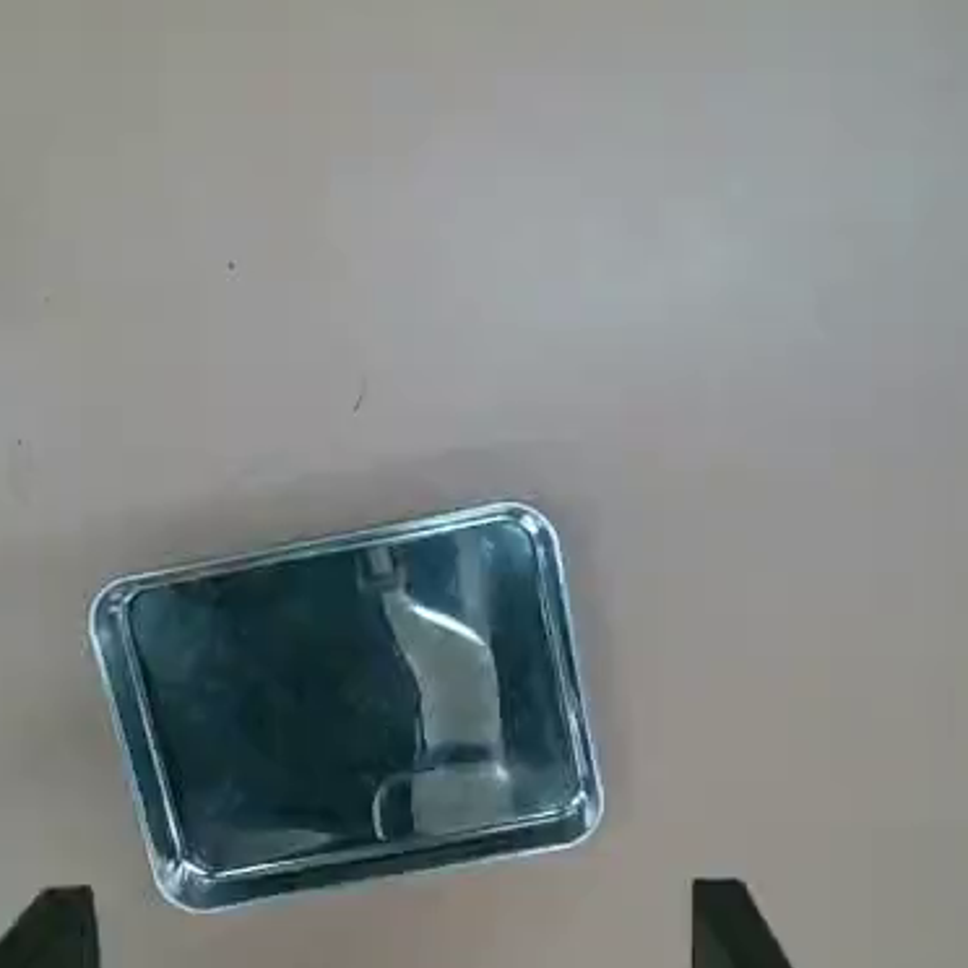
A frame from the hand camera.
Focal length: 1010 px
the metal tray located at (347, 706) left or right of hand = Left.
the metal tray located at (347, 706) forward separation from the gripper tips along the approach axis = 41.9 cm.
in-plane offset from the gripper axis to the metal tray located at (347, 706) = Left by 5.7 cm, down by 9.3 cm.
